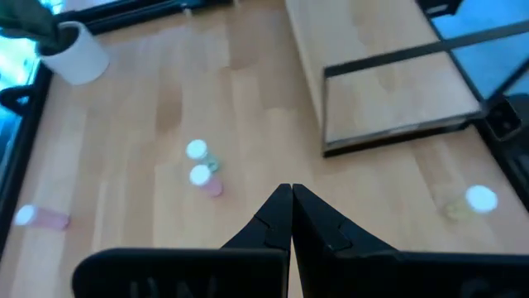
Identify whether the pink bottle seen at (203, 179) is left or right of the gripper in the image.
Left
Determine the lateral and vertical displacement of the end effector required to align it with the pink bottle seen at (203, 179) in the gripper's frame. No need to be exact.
Left by 9 cm, down by 9 cm
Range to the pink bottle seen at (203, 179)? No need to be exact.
33 cm
